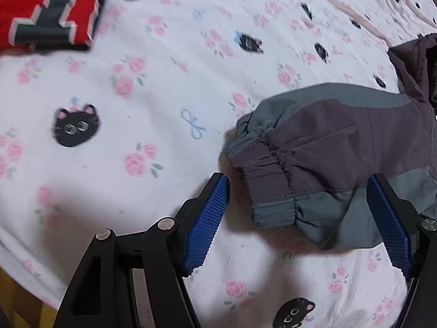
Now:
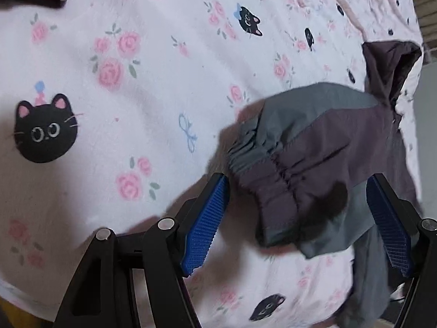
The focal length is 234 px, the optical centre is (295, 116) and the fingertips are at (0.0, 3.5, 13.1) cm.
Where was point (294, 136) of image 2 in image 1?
[285, 121]
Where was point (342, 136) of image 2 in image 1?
[345, 119]
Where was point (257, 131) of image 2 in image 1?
[250, 121]
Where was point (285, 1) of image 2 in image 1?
[288, 23]
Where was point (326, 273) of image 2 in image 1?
[368, 279]
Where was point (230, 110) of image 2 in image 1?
[232, 112]
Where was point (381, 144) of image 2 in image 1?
[421, 138]
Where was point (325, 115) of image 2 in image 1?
[322, 102]
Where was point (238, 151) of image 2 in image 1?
[234, 138]
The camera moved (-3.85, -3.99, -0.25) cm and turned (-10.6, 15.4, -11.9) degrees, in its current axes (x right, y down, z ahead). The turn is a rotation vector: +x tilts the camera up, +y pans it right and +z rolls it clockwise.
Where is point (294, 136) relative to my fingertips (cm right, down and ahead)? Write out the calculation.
In image 1: (285, 121)
Lens distortion: small
Without the rotation = (285, 121) rotated by (10.6, -15.4, 11.9) degrees = (223, 67)
Shift in x = 223 - 294 = -71 px
Pixels from centre = 223 - 295 = -72 px
Depth = (focal length × move right - pixels from centre × move ahead) / shift = (234 × (-3.85) - (-72) × (-0.25)) / (-71) = (-900.9 - 18) / (-71) = -918.9 / (-71) = 12.9 cm
Right of the camera = (x - centre x) × depth / focal length = (294 - 295) × 12.9 / 234 = -0.1 cm
Down from the camera = (y - centre y) × depth / focal length = (136 - 116) × 12.9 / 234 = 1.1 cm
Offset = (right, down, depth) - fingertips = (-0.1, 1.1, 12.9) - (0.0, 3.5, 13.1) = (-0.1, -2.4, -0.2) cm
Between the fingers? no
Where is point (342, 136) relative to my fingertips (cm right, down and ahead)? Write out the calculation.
In image 1: (345, 119)
Lens distortion: small
Without the rotation = (345, 119) rotated by (10.6, -15.4, 11.9) degrees = (285, 79)
Shift in x = 285 - 342 = -57 px
Pixels from centre = 285 - 295 = -10 px
Depth = (focal length × move right - pixels from centre × move ahead) / shift = (234 × (-3.85) - (-10) × (-0.25)) / (-57) = (-900.9 - 2.5) / (-57) = -903.4 / (-57) = 15.8 cm
Right of the camera = (x - centre x) × depth / focal length = (342 - 295) × 15.8 / 234 = 3.2 cm
Down from the camera = (y - centre y) × depth / focal length = (136 - 116) × 15.8 / 234 = 1.4 cm
Offset = (right, down, depth) - fingertips = (3.2, 1.4, 15.8) - (0.0, 3.5, 13.1) = (3.2, -2.1, 2.7) cm
Between the fingers? no
